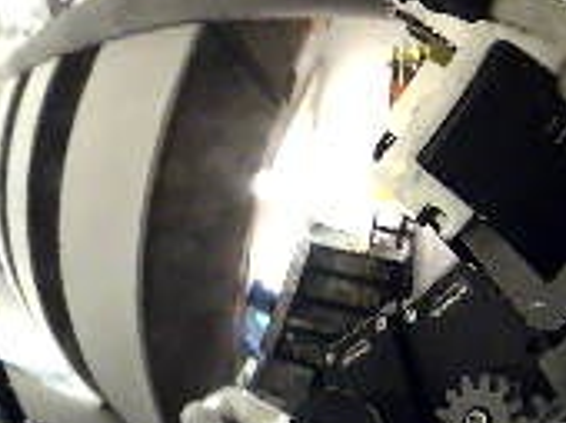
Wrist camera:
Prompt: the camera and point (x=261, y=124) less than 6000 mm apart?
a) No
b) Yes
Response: b

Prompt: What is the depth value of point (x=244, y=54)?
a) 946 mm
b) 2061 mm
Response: b

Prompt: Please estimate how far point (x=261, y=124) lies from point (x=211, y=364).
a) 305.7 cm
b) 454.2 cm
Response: a

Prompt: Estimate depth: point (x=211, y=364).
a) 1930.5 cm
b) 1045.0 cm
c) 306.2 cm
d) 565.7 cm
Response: c

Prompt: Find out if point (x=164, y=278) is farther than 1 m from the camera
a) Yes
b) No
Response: a

